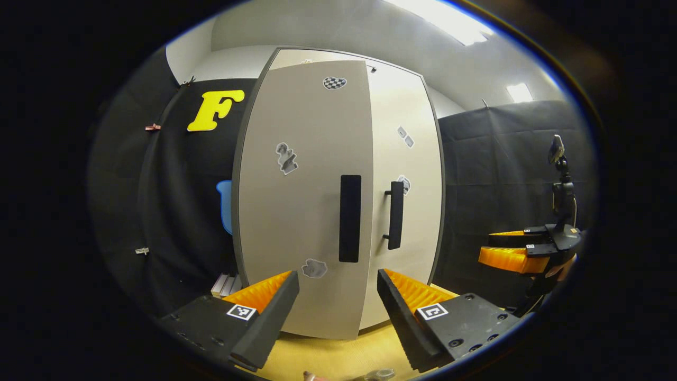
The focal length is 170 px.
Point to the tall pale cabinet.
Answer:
[423,159]

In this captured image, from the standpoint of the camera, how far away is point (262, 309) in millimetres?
73

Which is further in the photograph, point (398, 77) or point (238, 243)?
point (398, 77)

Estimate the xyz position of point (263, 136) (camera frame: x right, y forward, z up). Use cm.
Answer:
(-14.2, 28.7, 12.3)

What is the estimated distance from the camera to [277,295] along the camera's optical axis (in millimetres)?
95

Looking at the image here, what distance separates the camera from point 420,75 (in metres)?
0.447

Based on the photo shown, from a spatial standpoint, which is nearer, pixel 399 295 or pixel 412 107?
pixel 399 295

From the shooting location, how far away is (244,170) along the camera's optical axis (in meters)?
0.287

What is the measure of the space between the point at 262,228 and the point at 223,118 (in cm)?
78.7

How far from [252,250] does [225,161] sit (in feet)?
2.033

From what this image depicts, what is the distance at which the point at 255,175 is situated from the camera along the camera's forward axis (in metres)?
0.284

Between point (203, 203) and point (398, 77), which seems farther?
point (203, 203)

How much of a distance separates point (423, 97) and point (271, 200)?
0.584 metres

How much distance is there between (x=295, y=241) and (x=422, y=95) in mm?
619

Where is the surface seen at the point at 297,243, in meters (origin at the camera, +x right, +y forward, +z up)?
(-0.068, 0.272, -0.099)

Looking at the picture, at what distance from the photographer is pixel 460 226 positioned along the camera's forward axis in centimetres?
93.0

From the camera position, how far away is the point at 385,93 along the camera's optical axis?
1.293 feet

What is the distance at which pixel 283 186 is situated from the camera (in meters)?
0.278
